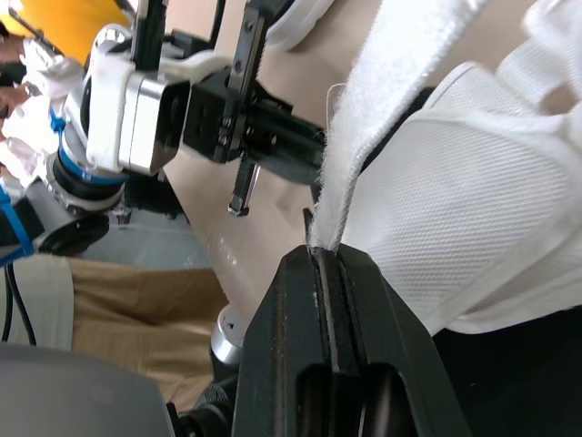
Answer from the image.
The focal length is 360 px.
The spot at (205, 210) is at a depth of 0.320 m.
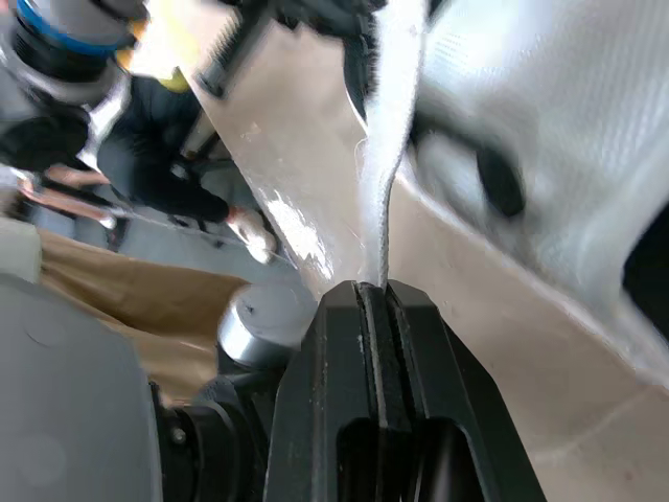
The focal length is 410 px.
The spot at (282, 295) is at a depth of 0.401 m.
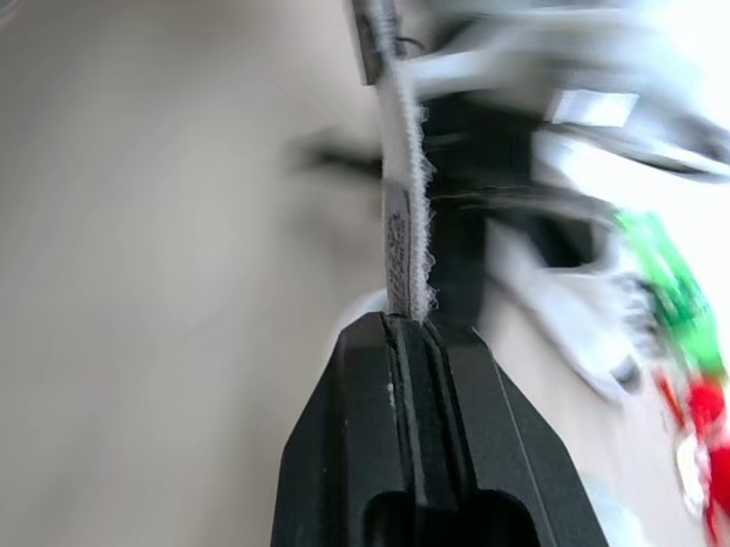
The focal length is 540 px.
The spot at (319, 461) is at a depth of 0.061 m.
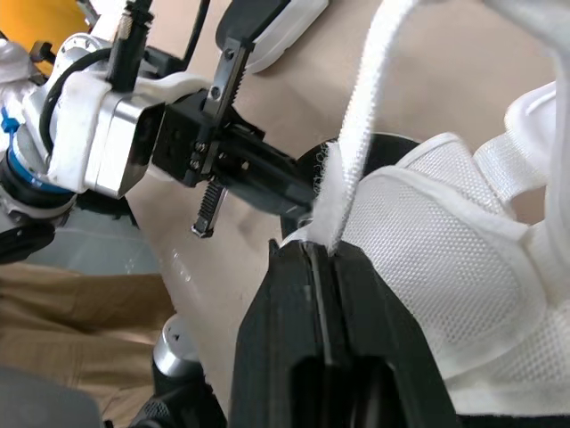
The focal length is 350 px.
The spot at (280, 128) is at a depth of 0.266 m.
